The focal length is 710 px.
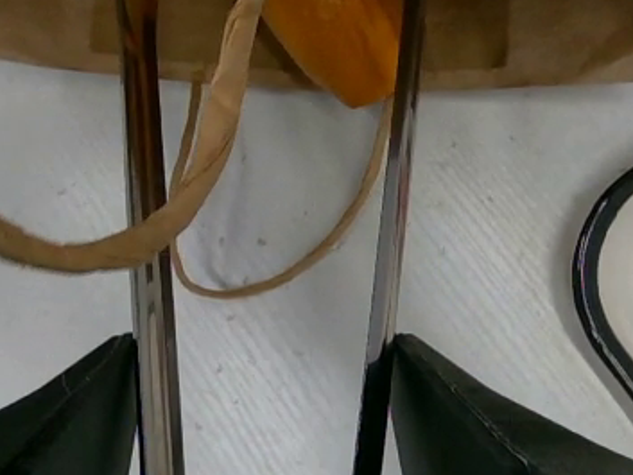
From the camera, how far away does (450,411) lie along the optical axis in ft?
0.337

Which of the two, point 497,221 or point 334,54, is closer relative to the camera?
point 334,54

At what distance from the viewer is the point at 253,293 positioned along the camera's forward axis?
271mm

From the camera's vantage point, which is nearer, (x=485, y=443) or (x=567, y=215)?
(x=485, y=443)

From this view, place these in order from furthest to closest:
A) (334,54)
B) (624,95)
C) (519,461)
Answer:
(624,95) > (334,54) > (519,461)

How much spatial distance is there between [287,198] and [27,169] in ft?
0.353

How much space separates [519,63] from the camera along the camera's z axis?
0.805ft

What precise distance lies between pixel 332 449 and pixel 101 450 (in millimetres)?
174

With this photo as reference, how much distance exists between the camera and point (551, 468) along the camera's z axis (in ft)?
0.258

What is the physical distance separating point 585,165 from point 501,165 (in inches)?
1.17

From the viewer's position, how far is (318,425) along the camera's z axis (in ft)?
0.887

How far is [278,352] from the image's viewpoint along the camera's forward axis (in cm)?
27.2

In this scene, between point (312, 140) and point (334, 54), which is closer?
point (334, 54)

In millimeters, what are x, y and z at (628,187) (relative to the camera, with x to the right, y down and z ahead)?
(105, -17, 244)

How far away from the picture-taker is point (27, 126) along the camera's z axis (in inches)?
11.00

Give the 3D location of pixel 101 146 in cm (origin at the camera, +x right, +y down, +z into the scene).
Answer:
(-8.6, -3.7, 27.7)

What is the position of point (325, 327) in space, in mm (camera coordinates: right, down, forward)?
(3, 34, 270)

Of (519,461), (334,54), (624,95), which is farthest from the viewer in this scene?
(624,95)

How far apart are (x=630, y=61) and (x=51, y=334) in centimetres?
23.4

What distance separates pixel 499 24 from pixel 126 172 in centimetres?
14.7

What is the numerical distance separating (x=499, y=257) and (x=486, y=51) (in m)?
0.074

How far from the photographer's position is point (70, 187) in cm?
27.8

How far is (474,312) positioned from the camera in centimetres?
26.5
